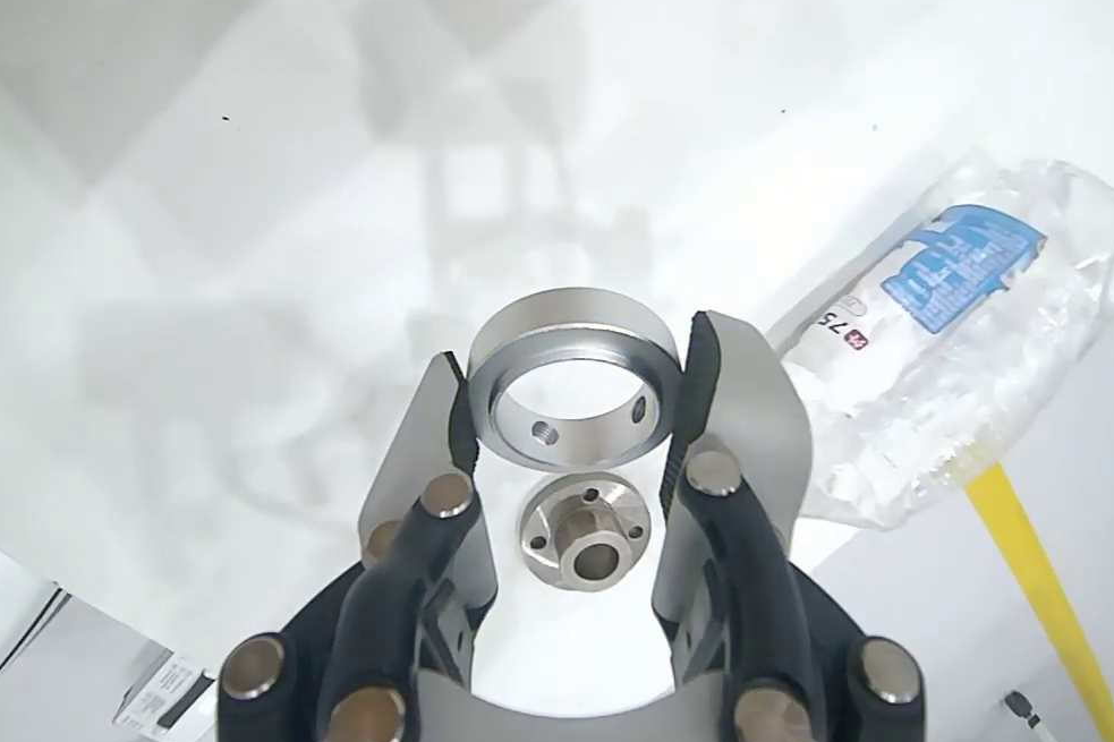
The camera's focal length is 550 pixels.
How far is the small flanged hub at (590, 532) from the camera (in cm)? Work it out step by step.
Actual span ≈ 5.3 cm
Edge pixels: (518, 541), (650, 526)
Span in pixels = √((650 - 518)² + (541 - 526)²) = 133 px
Distance from the camera = focal length · actual span / span in pixels = 550 · 5.3 / 133 = 21.9 cm
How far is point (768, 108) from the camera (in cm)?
19.0
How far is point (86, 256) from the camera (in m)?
0.16
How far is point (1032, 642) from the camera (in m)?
1.45
